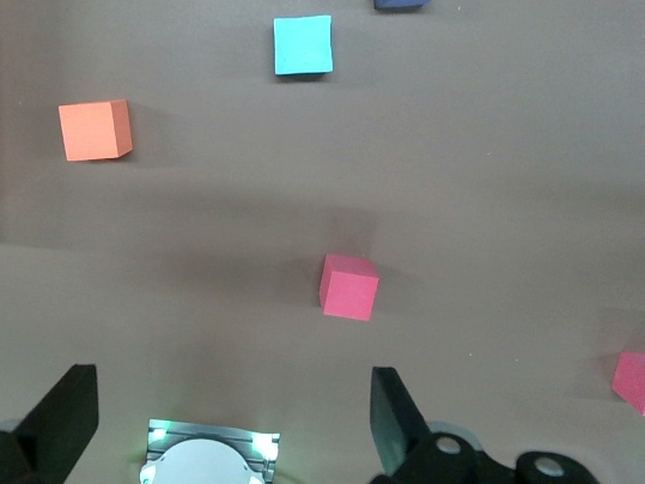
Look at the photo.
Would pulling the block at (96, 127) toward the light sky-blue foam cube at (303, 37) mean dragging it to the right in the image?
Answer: yes
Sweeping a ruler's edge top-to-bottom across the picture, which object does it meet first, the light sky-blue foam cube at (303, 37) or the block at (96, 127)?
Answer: the light sky-blue foam cube
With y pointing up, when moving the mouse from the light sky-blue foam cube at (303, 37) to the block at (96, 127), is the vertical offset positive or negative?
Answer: negative
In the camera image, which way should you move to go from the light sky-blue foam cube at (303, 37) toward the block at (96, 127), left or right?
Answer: left
